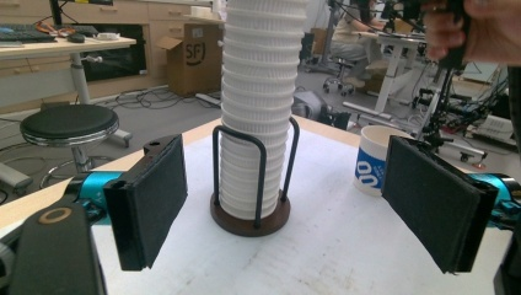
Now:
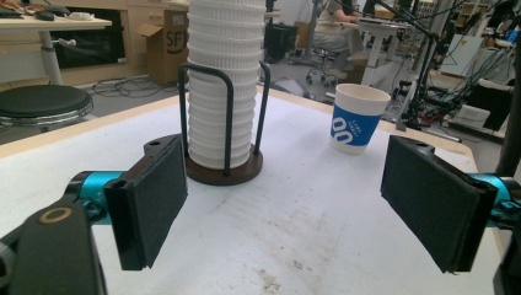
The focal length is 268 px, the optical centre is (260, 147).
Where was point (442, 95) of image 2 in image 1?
[465, 104]
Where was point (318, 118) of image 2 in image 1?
[341, 152]
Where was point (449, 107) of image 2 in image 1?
[472, 117]
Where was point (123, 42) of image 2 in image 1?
[145, 54]
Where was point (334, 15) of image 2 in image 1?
[352, 24]
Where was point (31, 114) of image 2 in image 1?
[63, 135]
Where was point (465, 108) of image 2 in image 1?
[490, 119]
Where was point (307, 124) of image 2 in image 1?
[331, 160]
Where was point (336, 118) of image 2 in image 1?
[361, 161]
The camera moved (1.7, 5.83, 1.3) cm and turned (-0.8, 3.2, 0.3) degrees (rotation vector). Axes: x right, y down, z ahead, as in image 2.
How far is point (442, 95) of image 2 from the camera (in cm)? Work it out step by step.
In image 1: (465, 104)
Lens distortion: small
Corrected for the turn = (465, 104) rotated by (0.8, -3.2, -0.3) degrees = (442, 101)
Parallax in y = 101 - 95 = 6 px, too small to triangulate
Depth ~ 294.9 cm
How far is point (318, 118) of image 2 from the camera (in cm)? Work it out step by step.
In image 1: (341, 152)
Lens distortion: small
Corrected for the turn = (341, 152) rotated by (0.8, -3.2, -0.3) degrees = (325, 148)
Parallax in y = 148 - 118 = 30 px
Pixels from centre = 148 - 147 = 1 px
Depth = (focal length * move down - pixels from centre * move ahead) / parallax = (268 * 5.83 - 1 * 1.3) / 30 = (1562.44 - 1.3) / 30 = 1561.14 / 30 = 52.0 cm
